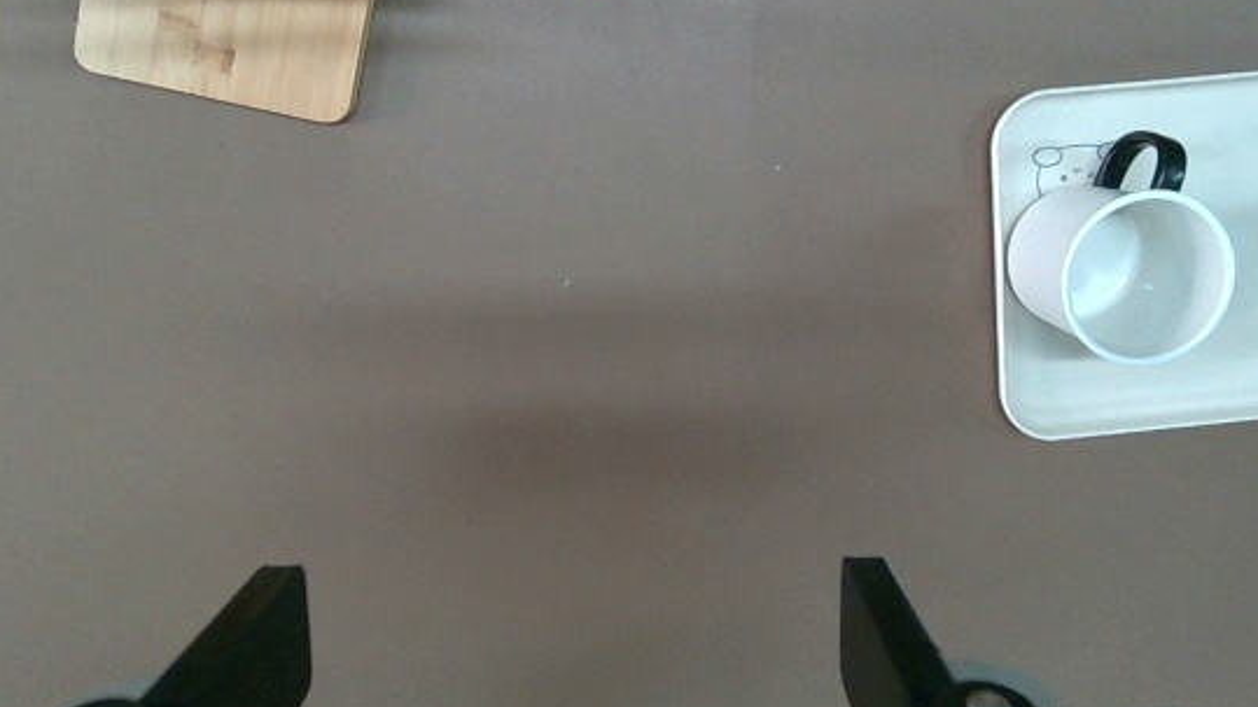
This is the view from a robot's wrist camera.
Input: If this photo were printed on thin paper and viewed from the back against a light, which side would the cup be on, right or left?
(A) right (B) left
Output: B
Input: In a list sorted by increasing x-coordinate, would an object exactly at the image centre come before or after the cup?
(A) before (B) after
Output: A
